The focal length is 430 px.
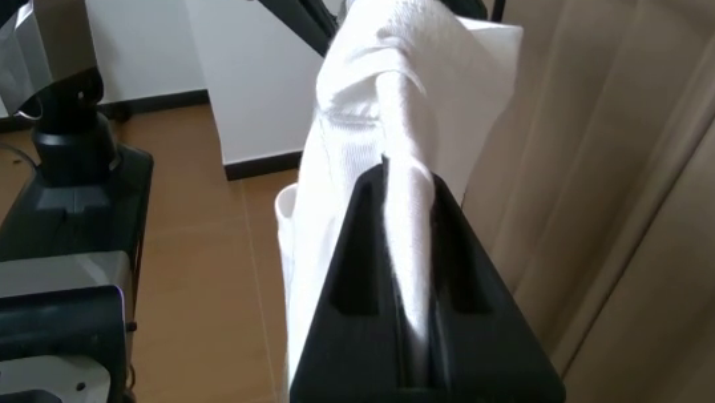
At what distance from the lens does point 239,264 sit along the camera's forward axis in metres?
1.563

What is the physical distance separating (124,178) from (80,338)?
21.4 centimetres

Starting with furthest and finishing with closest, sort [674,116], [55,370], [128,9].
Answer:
[128,9] → [674,116] → [55,370]

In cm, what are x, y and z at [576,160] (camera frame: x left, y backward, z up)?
(-47.8, -91.9, 9.0)

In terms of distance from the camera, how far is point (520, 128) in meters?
1.043

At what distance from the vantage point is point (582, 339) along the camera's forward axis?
44.03 inches

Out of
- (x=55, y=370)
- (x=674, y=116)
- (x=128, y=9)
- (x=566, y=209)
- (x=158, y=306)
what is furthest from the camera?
(x=128, y=9)

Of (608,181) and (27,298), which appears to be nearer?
(27,298)

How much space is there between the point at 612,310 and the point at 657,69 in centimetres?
57.8

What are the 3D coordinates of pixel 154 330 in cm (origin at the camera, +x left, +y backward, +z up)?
(63.7, -135.4, -40.6)

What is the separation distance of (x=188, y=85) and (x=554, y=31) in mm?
1965

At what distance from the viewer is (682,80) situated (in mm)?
656

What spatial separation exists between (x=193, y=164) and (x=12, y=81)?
164.2 centimetres

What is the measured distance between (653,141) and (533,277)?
1.906 feet

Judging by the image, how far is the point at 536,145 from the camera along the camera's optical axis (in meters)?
1.011

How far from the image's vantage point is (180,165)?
1984 millimetres

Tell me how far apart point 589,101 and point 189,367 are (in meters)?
1.257

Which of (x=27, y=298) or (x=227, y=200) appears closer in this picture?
(x=27, y=298)

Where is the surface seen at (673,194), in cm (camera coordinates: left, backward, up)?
(-56.9, -74.9, 1.2)

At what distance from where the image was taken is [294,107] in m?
1.807

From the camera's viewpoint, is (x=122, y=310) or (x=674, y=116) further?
(x=674, y=116)

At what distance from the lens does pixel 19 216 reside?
1.627 ft

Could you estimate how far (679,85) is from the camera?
662 mm
